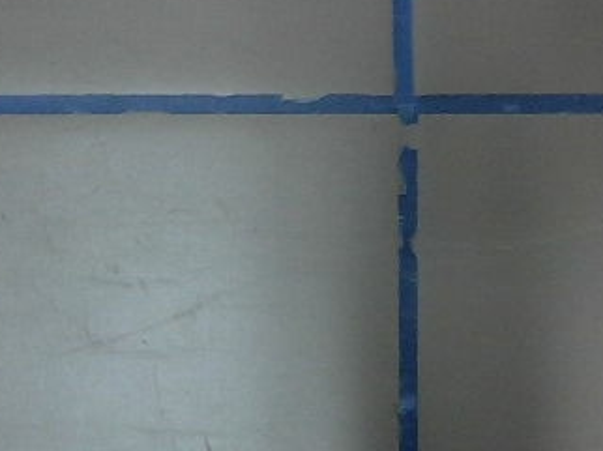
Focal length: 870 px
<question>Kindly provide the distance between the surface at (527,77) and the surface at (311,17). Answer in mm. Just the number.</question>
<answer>110</answer>
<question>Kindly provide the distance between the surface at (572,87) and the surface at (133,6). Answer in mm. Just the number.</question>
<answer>218</answer>
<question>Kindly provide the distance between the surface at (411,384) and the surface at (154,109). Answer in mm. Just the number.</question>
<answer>189</answer>
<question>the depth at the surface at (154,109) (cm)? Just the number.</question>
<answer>42.8</answer>
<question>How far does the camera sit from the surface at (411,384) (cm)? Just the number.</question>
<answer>44.2</answer>
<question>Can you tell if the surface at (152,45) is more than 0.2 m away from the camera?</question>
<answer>yes</answer>
